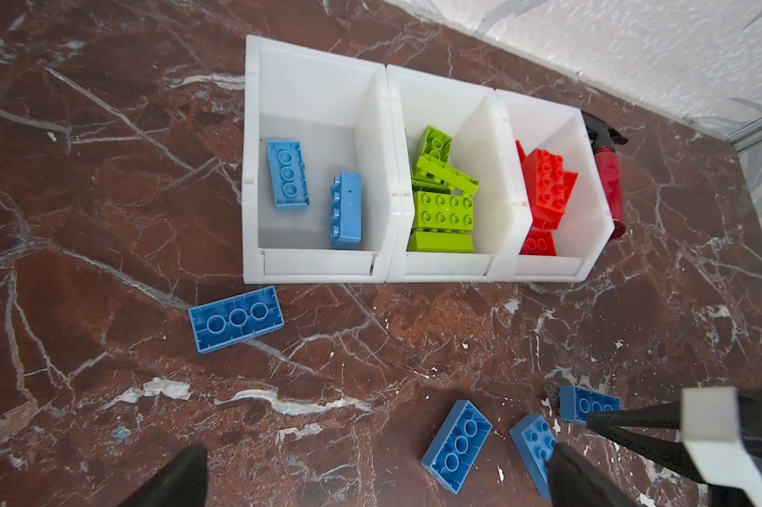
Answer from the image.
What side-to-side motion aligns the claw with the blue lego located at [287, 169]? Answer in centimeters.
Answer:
About 8.1 cm to the left, I think.
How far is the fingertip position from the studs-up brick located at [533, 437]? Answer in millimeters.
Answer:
Looks like 296 mm.
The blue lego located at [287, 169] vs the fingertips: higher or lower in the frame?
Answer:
In the frame, the blue lego located at [287, 169] appears higher than the fingertips.
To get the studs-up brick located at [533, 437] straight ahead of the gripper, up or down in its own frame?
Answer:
In the gripper's own frame, the vertical direction toward the studs-up brick located at [533, 437] is down.
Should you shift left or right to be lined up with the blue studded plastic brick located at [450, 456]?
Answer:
The blue studded plastic brick located at [450, 456]? right.
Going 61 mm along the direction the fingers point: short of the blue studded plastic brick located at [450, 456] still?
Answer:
yes
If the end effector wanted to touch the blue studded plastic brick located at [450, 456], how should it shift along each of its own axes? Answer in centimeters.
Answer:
It's 6.5 cm to the right, 18.4 cm down and 13.8 cm forward in the gripper's frame.
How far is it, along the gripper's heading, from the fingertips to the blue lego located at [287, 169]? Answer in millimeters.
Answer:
Around 273 mm to go.
